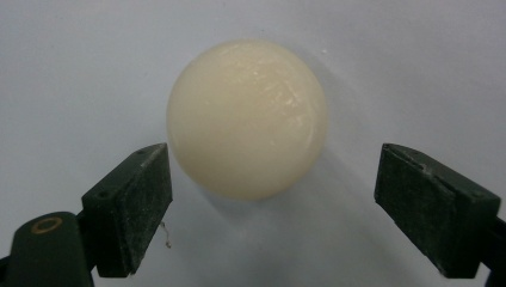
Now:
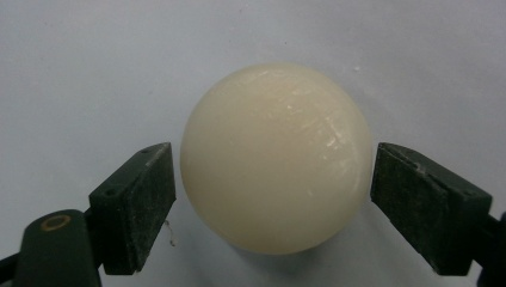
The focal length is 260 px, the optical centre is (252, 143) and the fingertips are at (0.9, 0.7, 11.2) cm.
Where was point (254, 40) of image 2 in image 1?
[236, 28]
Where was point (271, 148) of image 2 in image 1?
[240, 107]
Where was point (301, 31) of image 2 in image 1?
[276, 20]
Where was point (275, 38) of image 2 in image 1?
[253, 27]
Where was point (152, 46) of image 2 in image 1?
[147, 34]
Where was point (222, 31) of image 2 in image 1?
[208, 21]
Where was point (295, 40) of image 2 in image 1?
[271, 27]
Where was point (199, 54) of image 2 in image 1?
[188, 41]
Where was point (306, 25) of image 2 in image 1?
[280, 15]
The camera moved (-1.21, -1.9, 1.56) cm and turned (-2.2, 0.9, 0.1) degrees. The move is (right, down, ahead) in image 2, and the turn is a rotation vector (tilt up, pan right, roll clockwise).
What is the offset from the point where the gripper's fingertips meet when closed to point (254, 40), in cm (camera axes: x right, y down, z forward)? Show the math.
Same point in image 1: (236, 28)
Lens distortion: small
Corrected for the turn = (236, 28) rotated by (2.2, -0.9, -0.1) degrees = (231, 16)
Shift in y = 16 - 40 = -24 px
Pixels from centre = 16 - 143 = -127 px
Depth = (focal length * move down - pixels from centre * move ahead) / shift = (260 * (-1.9) - (-127) * 1.56) / (-24) = (-494 - (-198.12)) / (-24) = -295.88 / (-24) = 12.3 cm
Right of the camera = (x - centre x) * depth / focal length = (254 - 252) * 12.3 / 260 = 0.1 cm
Down from the camera = (y - centre y) * depth / focal length = (40 - 143) * 12.3 / 260 = -4.9 cm
From the fingertips = (right, down, depth) - fingertips = (0.1, -4.9, 12.3) - (0.9, 0.7, 11.2) = (-0.8, -5.6, 1.1) cm
If I closed now, would that point be between the fingertips? no
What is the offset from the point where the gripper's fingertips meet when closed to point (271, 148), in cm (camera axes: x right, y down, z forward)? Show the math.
Same point in image 1: (240, 107)
Lens distortion: small
Corrected for the turn = (240, 107) rotated by (2.2, -0.9, -0.1) degrees = (236, 97)
Shift in y = 97 - 148 = -51 px
Pixels from centre = 97 - 143 = -46 px
Depth = (focal length * move down - pixels from centre * move ahead) / shift = (260 * (-1.9) - (-46) * 1.56) / (-51) = (-494 - (-71.76)) / (-51) = -422.24 / (-51) = 8.3 cm
Right of the camera = (x - centre x) * depth / focal length = (271 - 252) * 8.3 / 260 = 0.6 cm
Down from the camera = (y - centre y) * depth / focal length = (148 - 143) * 8.3 / 260 = 0.2 cm
From the fingertips = (right, down, depth) - fingertips = (0.6, 0.2, 8.3) - (0.9, 0.7, 11.2) = (-0.3, -0.5, -2.9) cm
If I closed now, would that point be between the fingertips? maybe
